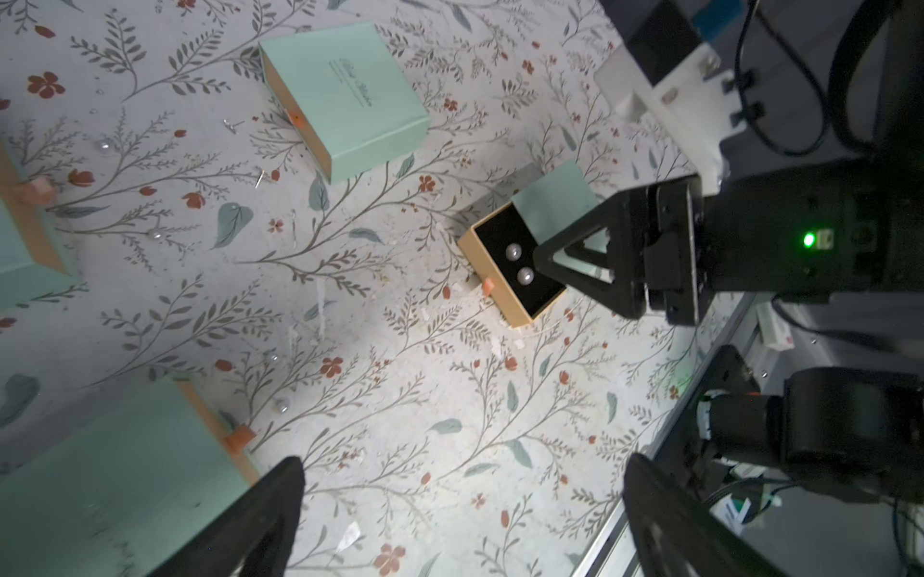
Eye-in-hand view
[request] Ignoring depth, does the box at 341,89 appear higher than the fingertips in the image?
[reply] Yes.
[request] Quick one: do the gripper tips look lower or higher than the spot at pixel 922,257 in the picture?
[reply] Lower.
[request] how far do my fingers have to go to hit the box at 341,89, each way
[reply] Left: 3.4 in; up: 4.1 in; forward: 8.3 in.
